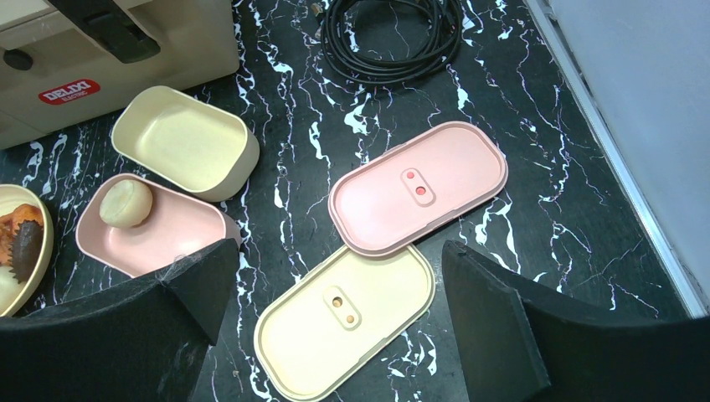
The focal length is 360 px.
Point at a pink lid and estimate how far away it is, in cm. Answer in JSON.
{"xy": [439, 173], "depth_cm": 38.5}
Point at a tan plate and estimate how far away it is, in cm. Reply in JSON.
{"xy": [361, 297], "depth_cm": 35.9}
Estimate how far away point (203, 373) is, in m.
0.370
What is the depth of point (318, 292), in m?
0.369
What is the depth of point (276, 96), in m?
0.472
